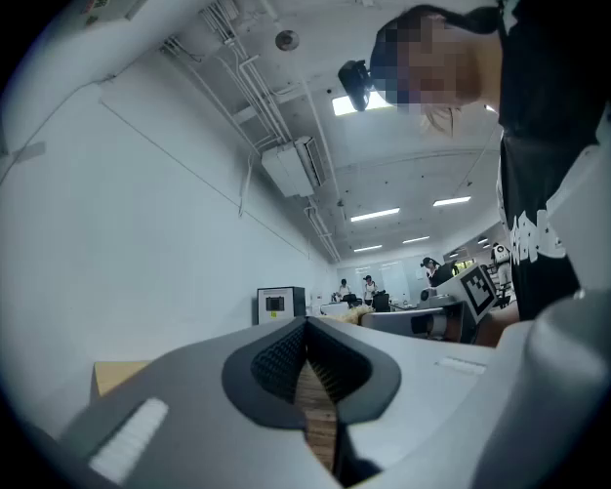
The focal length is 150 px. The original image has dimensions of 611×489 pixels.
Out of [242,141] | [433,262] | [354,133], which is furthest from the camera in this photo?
[433,262]

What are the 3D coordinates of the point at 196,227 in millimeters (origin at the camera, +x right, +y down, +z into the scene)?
(-887, -136, 1035)

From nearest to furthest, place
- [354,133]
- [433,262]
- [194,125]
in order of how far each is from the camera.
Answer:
1. [194,125]
2. [354,133]
3. [433,262]

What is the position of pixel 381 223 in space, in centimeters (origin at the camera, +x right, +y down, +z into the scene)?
(275.0, -78.2, 498.3)

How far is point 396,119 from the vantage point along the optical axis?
5.443 ft

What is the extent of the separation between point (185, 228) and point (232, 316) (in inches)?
34.37

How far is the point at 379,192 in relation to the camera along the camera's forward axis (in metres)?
3.569

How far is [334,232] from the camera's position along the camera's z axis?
5.342 meters

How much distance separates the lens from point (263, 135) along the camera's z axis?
1836 millimetres

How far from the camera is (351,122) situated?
1.811 metres

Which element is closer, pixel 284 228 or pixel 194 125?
pixel 194 125

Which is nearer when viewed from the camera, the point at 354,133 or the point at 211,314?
the point at 211,314

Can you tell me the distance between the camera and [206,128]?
3.742ft

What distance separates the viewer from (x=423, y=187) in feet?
10.857

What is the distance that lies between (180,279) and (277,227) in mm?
1752

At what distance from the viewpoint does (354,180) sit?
3.155m

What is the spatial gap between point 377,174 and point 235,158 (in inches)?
114.56

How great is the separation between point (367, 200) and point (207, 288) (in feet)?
13.499

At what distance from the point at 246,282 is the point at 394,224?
18.468ft

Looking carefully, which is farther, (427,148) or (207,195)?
(427,148)

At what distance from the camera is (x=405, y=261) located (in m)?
4.942

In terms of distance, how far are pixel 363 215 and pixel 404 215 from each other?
2411 millimetres

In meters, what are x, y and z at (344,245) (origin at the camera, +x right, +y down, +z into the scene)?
(1.541, 0.039, 5.768)
